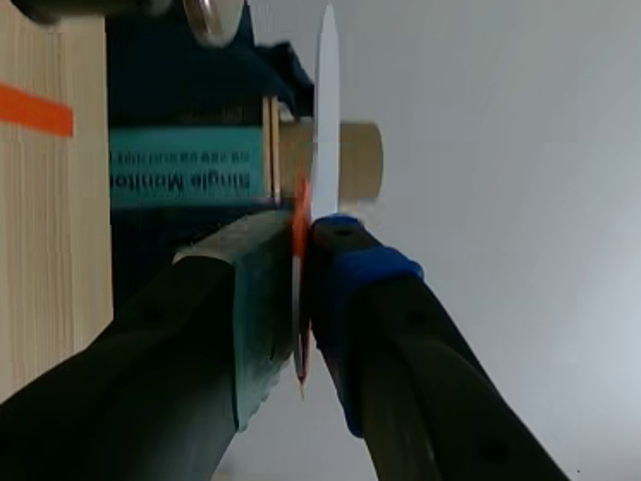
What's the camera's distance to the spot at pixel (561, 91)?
1.019 metres.
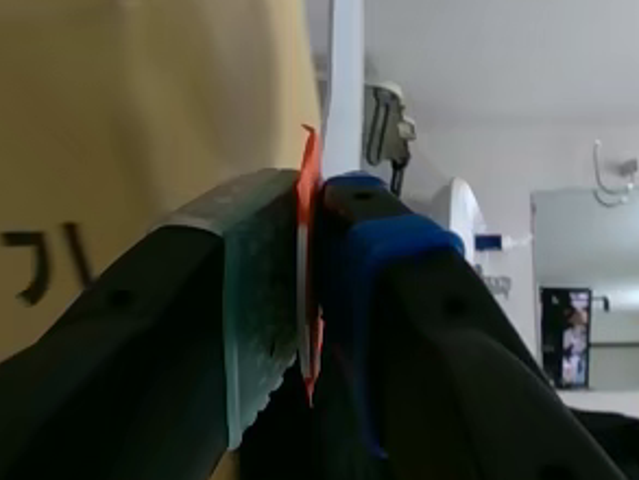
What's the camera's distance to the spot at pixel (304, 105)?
0.228 metres.
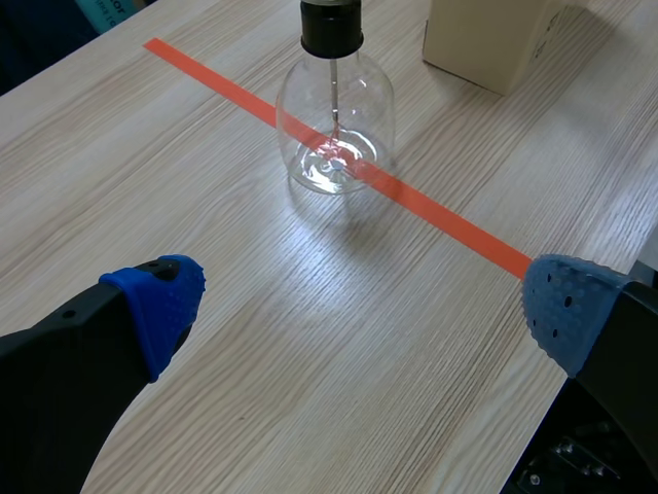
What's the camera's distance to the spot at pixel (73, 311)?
0.075 metres.
